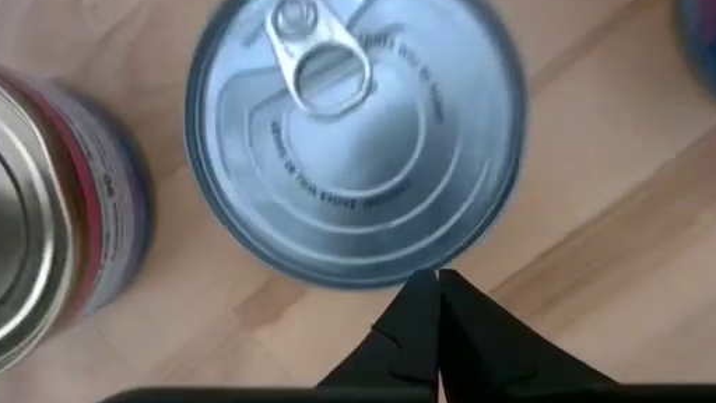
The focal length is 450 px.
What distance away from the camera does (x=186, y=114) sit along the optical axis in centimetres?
14.5

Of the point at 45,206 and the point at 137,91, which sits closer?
the point at 45,206

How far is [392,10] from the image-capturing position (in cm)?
13.0

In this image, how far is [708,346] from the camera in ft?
0.453

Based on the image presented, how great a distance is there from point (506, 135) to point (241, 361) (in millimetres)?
116

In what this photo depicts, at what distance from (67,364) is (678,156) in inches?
8.50

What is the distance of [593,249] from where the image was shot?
0.139 metres

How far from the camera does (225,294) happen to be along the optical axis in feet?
0.509

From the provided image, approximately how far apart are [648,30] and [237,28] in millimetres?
122

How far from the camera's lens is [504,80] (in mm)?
131

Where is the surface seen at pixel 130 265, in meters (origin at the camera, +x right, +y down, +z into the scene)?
(-0.071, 0.020, 0.145)

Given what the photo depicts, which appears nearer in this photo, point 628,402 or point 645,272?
point 628,402

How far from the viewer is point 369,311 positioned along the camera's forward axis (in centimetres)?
15.0

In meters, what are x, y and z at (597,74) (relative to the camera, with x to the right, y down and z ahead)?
(0.073, -0.038, 0.133)

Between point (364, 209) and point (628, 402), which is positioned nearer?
point (628, 402)

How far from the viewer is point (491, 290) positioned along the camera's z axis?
144mm

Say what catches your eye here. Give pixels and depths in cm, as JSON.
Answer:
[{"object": "silver-topped pull-tab tin", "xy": [358, 125], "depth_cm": 13.6}]

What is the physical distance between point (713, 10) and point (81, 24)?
0.185 metres
